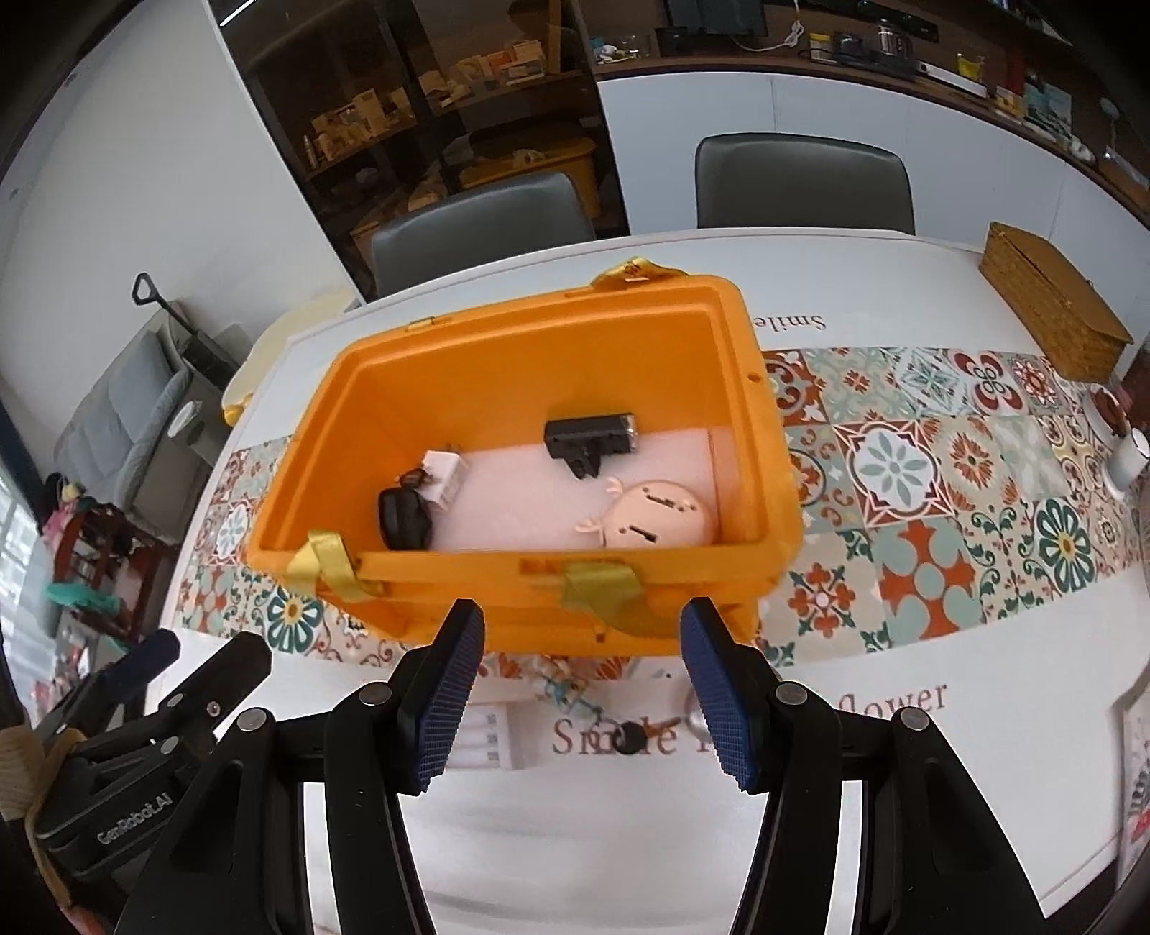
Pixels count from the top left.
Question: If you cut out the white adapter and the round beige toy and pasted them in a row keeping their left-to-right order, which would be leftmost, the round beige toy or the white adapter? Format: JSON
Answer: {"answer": "the white adapter"}

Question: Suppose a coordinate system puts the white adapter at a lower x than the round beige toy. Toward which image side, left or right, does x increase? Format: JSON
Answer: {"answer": "right"}

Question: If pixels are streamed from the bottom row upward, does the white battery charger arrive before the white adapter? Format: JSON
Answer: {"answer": "yes"}

